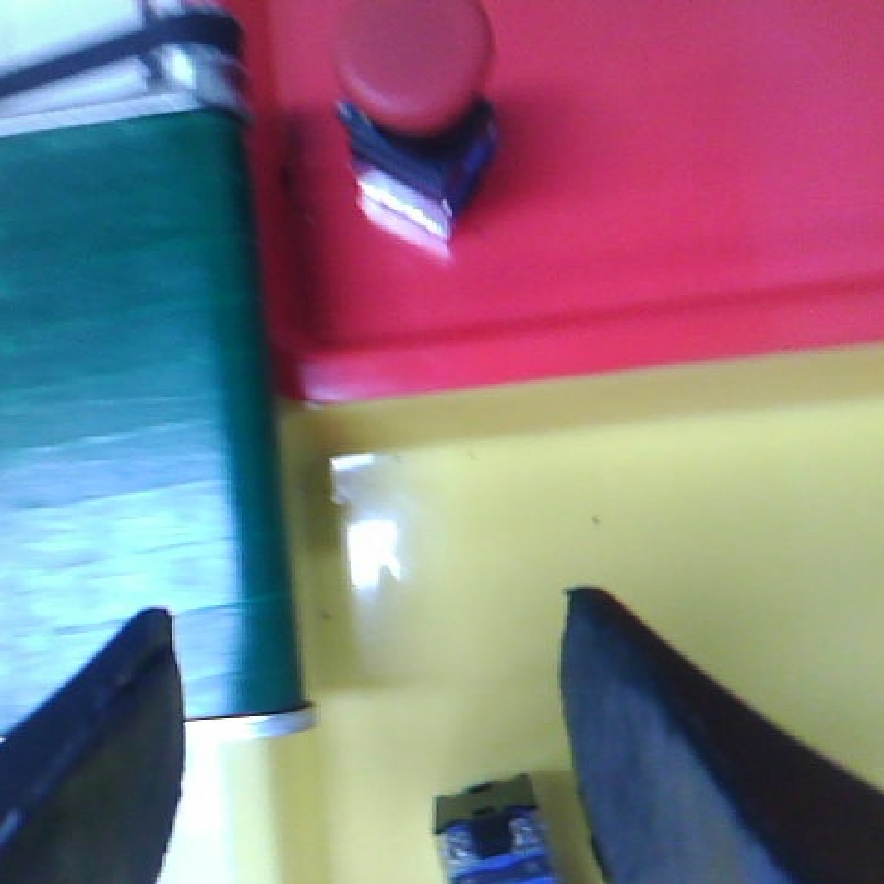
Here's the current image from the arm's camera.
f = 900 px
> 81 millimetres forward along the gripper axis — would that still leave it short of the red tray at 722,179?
Yes
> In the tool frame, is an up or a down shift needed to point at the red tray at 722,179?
Up
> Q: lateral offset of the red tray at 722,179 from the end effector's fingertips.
11.0 centimetres right
